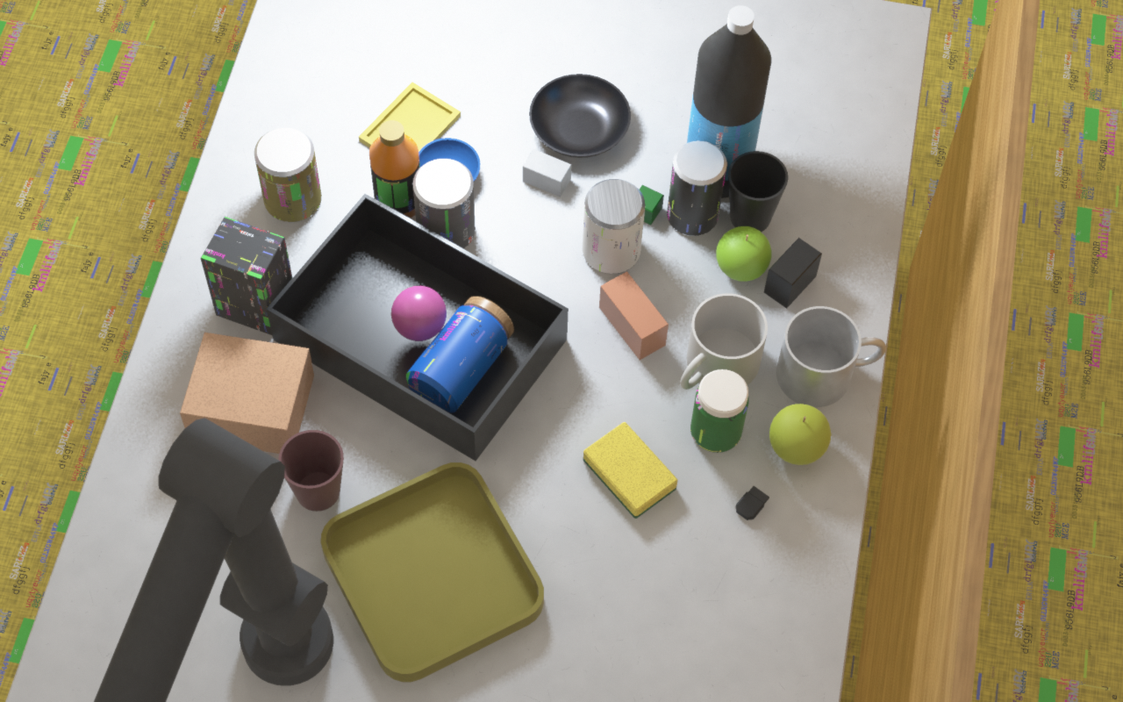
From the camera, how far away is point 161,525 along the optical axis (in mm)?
2222

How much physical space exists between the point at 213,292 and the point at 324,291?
0.14 meters

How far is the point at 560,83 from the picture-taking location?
99.08 inches

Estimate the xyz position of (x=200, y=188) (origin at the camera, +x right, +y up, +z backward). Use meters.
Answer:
(-0.464, 0.209, -2.455)

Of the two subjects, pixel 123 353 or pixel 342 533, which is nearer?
pixel 342 533

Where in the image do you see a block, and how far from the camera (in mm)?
(792, 273), 2341 mm

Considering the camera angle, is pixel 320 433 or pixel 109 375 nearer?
pixel 320 433

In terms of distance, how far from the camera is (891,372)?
3.10 m

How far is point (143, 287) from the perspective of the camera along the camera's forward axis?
3.15 metres

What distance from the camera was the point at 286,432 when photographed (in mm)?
2215

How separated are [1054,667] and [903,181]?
838mm

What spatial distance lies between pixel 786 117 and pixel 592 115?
257mm

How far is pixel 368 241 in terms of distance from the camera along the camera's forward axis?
2.42 m

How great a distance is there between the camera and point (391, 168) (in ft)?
7.68

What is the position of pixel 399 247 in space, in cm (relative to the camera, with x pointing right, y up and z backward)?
(-20.4, 13.0, -241.3)

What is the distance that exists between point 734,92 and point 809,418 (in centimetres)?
39.5

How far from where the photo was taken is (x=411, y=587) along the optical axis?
7.173 feet

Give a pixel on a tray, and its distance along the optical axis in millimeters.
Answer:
(432, 571), 2197 millimeters

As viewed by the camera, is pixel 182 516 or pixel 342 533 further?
pixel 342 533
